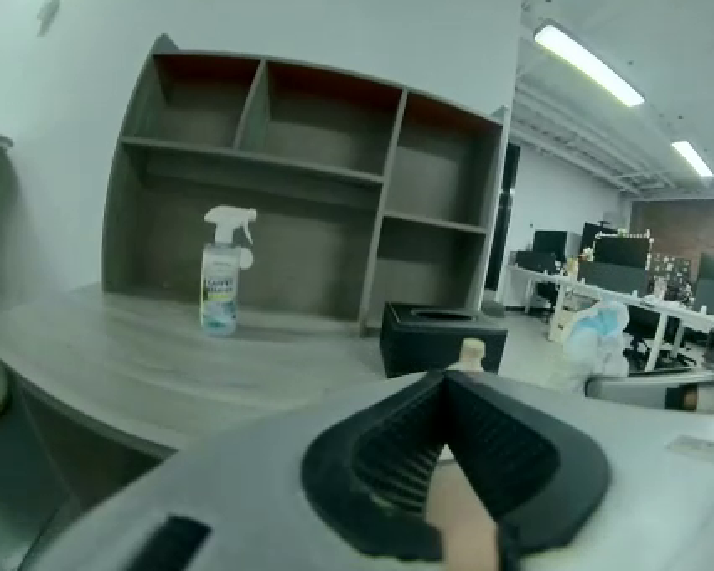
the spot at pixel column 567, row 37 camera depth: 72.8 cm
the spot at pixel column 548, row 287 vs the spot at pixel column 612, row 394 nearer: the spot at pixel column 612, row 394
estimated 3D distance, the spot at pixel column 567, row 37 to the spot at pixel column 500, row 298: 315.0 cm
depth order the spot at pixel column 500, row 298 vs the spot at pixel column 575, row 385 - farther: the spot at pixel column 500, row 298
